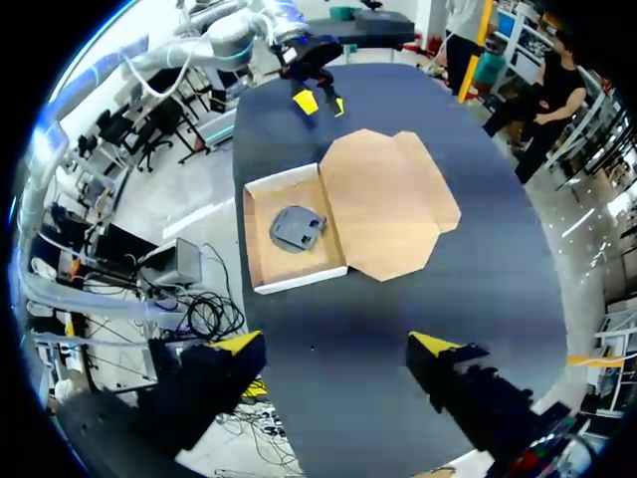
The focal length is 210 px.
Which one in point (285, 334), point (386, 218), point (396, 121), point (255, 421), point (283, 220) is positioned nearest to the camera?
point (386, 218)

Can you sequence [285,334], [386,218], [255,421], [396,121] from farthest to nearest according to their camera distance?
[255,421]
[396,121]
[285,334]
[386,218]

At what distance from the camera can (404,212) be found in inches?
11.04

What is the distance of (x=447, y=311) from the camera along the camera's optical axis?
30.3 cm

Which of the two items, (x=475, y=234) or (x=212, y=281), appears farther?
(x=212, y=281)

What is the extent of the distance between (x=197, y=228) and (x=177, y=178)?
2.503 feet

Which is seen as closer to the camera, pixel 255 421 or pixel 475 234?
pixel 475 234

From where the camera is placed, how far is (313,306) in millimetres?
324

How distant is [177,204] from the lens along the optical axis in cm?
137.1

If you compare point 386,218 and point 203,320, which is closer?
point 386,218

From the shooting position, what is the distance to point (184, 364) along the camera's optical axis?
0.065 meters

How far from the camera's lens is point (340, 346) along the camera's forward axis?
30.4 centimetres

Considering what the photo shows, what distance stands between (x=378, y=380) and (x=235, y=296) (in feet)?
3.070

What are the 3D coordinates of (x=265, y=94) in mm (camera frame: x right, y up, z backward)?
(-225, 537, -513)

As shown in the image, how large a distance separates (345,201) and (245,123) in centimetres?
42.7

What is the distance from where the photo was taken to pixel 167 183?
1484 mm

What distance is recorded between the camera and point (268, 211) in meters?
0.374

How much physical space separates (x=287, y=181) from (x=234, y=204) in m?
1.103

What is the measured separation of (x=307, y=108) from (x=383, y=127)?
21.8 centimetres

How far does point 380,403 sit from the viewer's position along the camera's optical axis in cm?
27.1

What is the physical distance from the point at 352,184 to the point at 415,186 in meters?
0.098

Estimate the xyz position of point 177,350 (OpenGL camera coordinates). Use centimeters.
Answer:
(-75.5, -45.9, -72.7)

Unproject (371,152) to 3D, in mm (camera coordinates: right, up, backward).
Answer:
(65, 172, -315)
